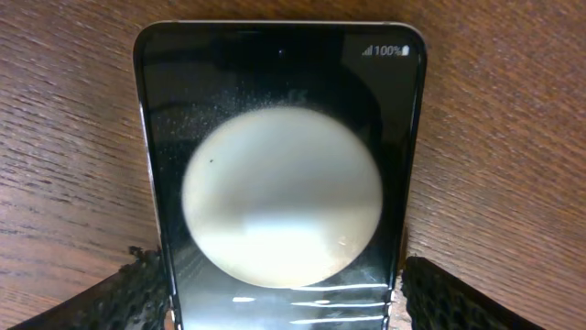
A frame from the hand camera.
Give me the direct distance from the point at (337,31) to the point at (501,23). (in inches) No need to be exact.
The point at (501,23) lies at a distance from the point at (337,31) of about 2 in.
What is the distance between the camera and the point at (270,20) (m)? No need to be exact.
The estimated depth of the point at (270,20) from the camera is 0.08 m.
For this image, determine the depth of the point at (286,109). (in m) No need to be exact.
The point at (286,109) has a depth from the camera of 0.08 m.
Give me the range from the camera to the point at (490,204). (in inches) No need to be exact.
The distance from the camera to the point at (490,204) is 4 in.
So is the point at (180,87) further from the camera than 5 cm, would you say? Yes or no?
yes
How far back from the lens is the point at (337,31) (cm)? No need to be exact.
The estimated depth of the point at (337,31) from the camera is 7 cm.
